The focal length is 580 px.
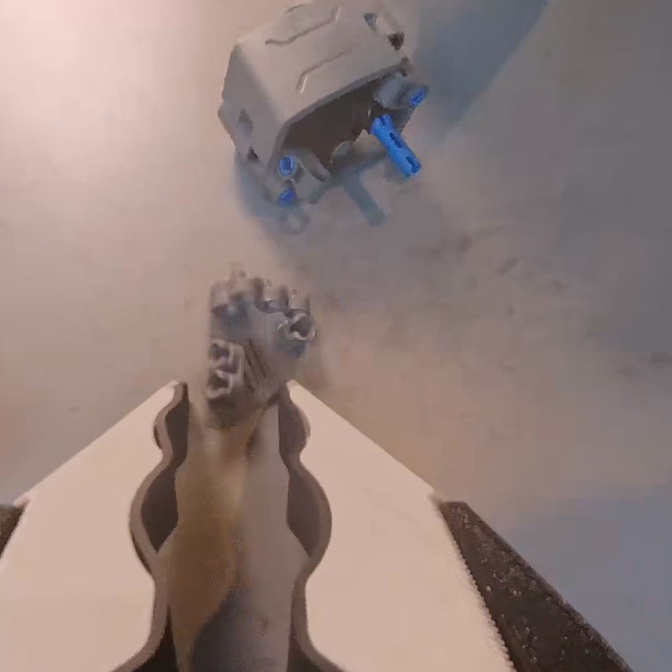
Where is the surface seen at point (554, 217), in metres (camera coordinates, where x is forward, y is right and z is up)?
(0.189, 0.059, 0.030)

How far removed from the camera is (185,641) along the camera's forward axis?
0.413ft

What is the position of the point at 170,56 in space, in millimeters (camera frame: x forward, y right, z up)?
(193, -53, 82)

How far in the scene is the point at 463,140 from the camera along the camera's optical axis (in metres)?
0.196

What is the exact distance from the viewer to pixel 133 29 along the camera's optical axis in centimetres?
19.4

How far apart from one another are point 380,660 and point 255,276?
119 millimetres

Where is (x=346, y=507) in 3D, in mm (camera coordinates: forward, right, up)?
(93, 1, -29)

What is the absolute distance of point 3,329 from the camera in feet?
0.491

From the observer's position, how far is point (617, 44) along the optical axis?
0.714 ft

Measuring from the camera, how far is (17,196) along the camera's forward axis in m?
0.166

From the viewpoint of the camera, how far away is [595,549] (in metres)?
0.151

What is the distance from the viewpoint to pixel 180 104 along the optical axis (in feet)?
0.611

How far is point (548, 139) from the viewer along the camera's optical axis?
0.200 m
